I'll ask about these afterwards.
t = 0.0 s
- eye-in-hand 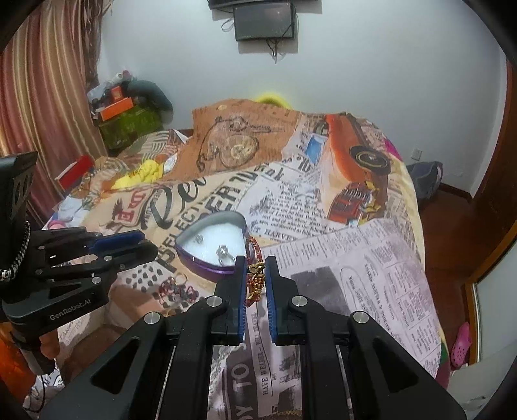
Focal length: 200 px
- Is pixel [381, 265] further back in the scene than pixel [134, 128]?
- no
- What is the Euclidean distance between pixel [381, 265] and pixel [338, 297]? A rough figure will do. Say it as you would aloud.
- three inches
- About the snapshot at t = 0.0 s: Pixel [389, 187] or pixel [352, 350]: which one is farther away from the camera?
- pixel [389, 187]
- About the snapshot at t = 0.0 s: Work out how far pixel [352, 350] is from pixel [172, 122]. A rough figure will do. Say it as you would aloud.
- seventy-seven inches
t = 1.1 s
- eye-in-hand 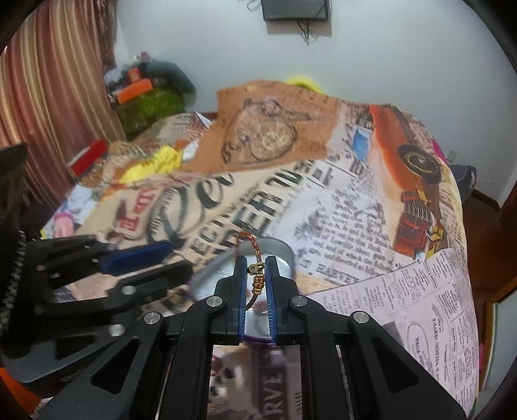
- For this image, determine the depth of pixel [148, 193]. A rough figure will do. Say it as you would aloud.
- twelve inches
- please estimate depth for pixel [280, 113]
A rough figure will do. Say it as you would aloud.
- twenty inches
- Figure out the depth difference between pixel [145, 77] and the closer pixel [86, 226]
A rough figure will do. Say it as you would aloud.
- thirty inches
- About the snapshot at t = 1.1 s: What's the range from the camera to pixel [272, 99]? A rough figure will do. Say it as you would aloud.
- twenty inches
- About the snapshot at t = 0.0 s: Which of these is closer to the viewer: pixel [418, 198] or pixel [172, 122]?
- pixel [418, 198]
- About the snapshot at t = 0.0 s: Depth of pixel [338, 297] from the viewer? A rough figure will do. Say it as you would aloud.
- eight inches
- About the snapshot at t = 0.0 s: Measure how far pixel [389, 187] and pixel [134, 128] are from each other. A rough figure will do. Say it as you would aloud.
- sixty-seven inches
